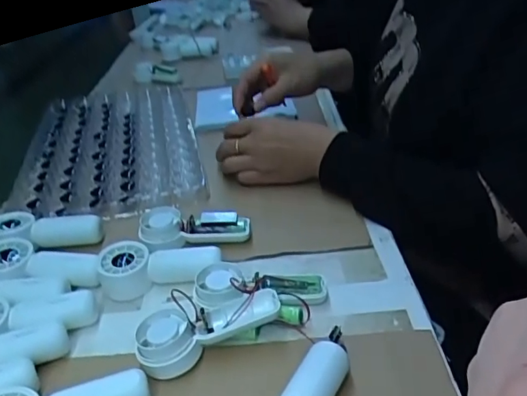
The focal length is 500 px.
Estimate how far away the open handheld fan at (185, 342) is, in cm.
38.2
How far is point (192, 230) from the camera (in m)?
0.49
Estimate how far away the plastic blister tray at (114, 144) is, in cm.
72.7
